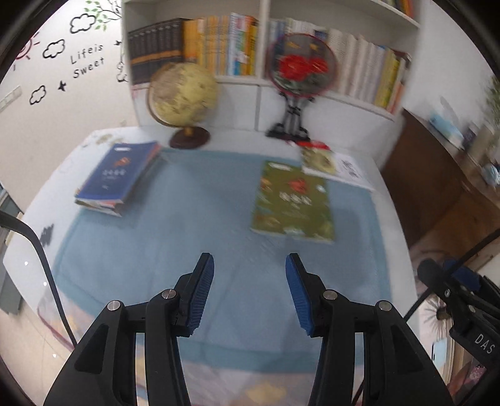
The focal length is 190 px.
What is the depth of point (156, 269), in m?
0.309
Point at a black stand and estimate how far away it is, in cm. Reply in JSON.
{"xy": [292, 115], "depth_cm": 53.8}
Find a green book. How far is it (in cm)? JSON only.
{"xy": [292, 201], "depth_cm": 42.1}
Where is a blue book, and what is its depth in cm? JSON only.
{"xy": [120, 173], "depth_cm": 39.1}
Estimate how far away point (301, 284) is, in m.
0.087
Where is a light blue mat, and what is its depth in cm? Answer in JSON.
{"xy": [199, 219], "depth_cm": 38.4}
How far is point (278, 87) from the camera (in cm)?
47.6
